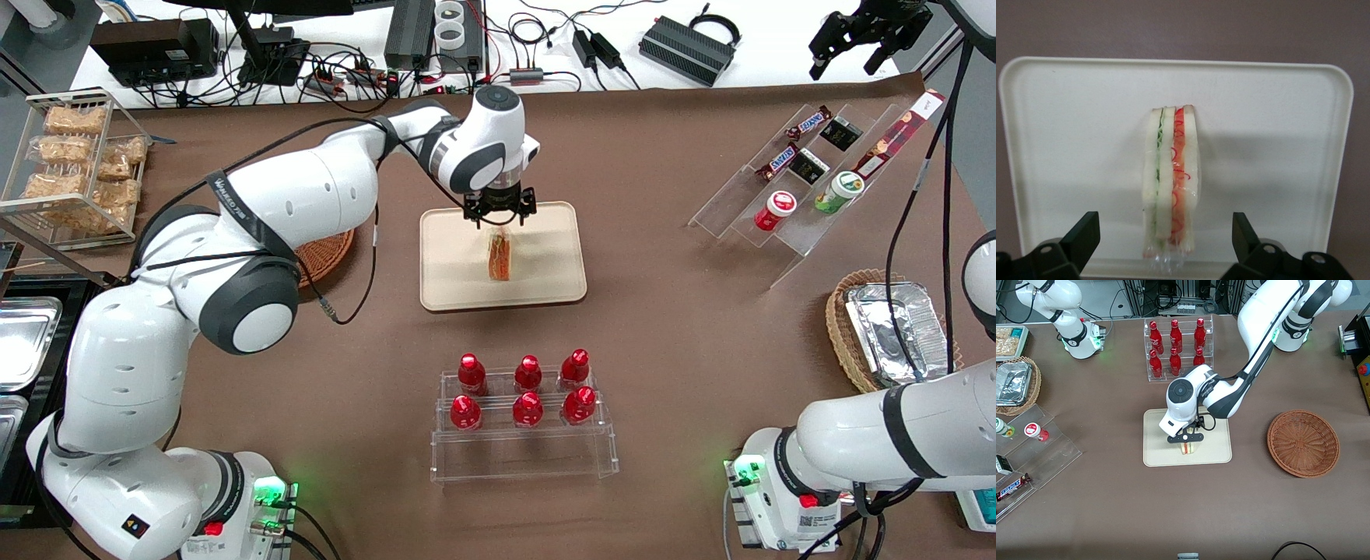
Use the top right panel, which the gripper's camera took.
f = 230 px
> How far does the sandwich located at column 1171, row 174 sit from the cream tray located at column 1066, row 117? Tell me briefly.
approx 0.150 metres
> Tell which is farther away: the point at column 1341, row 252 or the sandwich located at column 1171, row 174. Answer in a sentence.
It's the point at column 1341, row 252.
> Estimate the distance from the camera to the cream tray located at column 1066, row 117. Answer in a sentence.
It's roughly 0.258 metres from the lens.
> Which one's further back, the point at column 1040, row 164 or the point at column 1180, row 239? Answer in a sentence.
The point at column 1040, row 164 is farther.
